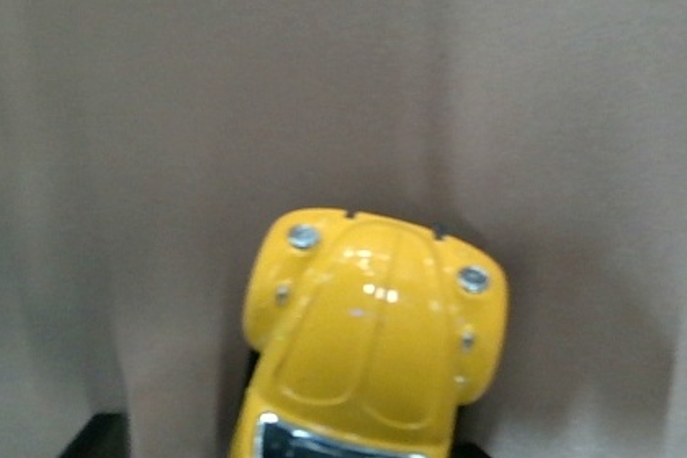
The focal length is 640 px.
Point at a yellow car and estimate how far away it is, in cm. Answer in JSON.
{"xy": [375, 314], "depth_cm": 10.9}
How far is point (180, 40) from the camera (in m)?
0.123
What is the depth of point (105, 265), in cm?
13.6
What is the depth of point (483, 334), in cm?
11.4
